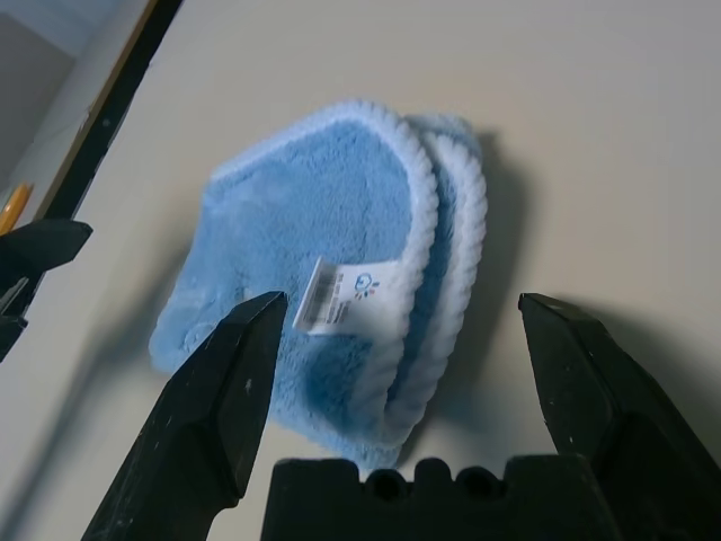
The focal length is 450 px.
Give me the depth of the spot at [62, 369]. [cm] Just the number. 38.2
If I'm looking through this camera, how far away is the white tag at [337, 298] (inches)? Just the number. 5.7
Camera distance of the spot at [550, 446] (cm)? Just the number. 11.3
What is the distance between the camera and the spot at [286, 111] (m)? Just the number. 0.289
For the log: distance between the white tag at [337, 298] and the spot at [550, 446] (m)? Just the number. 0.074
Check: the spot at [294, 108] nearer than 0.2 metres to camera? no
